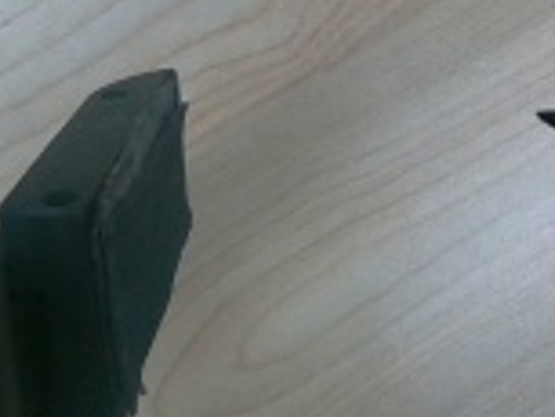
the spot at pixel 313,357 distance from lens	180 millimeters
the spot at pixel 139,125 compared to the spot at pixel 30,56, nearer	the spot at pixel 139,125
depth to the spot at pixel 288,172	178 millimeters
deeper object, the spot at pixel 70,306 vs the spot at pixel 208,175	the spot at pixel 208,175
depth at the spot at pixel 400,259	179 millimeters
the spot at pixel 400,259 distance from the spot at pixel 139,125	95 millimeters
